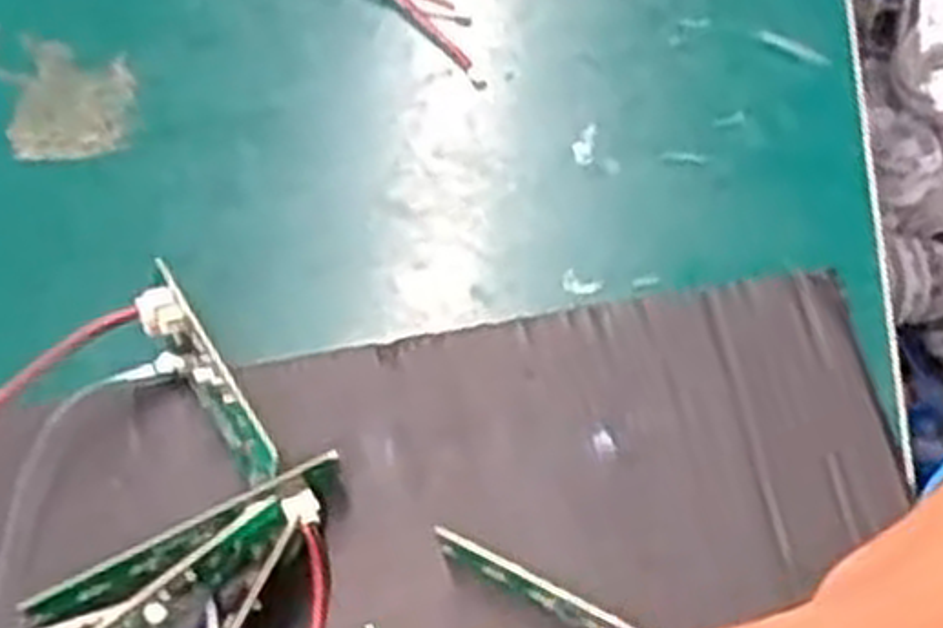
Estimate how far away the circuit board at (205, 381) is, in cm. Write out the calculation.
Endpoints: (145, 288), (264, 482)
True span ≈ 6.2 cm
Apparent span = √((264 - 145)² + (482 - 288)²) = 228 px
Focal length ≈ 1450 px
Depth = focal length · true span / apparent span = 1450 · 6.2 / 228 = 39.4 cm
